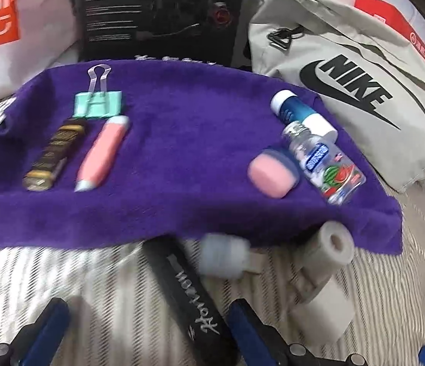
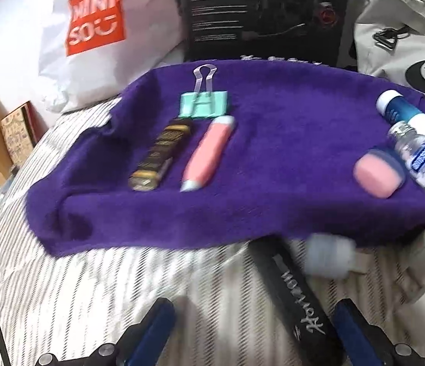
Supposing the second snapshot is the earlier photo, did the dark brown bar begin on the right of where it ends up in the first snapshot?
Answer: yes
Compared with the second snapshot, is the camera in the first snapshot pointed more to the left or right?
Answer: right
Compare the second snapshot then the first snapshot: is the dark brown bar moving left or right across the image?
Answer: left
